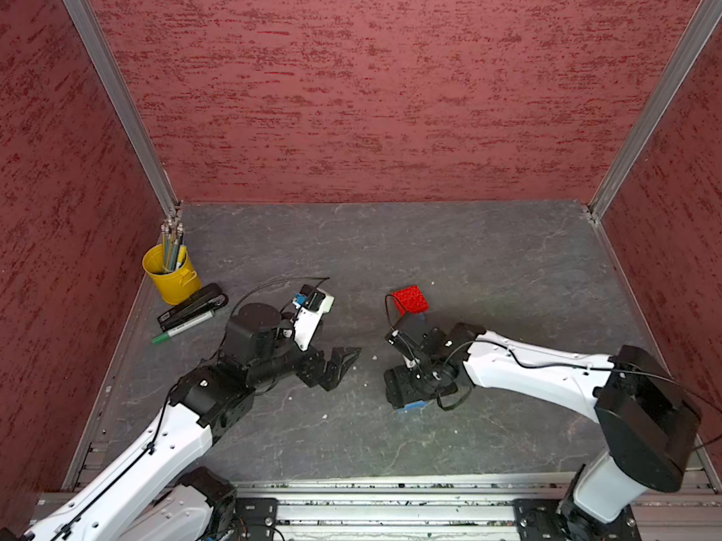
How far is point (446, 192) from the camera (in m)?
1.23
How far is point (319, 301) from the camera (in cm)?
66.3
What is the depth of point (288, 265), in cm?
111.2
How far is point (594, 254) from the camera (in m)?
1.15
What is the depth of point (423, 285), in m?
1.07
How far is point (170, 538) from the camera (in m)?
0.57
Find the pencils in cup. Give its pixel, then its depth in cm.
(174, 248), 95.6 cm
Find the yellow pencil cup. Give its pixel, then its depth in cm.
(175, 286), 98.2 cm
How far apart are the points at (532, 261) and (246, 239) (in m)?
0.73
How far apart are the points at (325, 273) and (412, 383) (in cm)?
41.3
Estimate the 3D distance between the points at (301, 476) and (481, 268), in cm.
61.8
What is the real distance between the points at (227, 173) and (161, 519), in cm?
83.0
